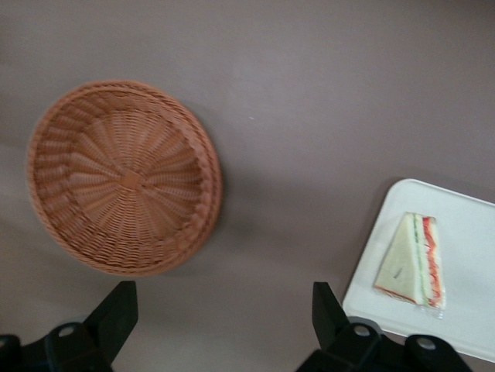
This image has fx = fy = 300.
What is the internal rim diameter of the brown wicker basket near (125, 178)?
27.5 centimeters

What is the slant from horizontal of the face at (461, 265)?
1°

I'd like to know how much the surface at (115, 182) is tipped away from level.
1°

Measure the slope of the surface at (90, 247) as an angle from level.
55°

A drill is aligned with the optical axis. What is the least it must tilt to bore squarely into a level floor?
11°

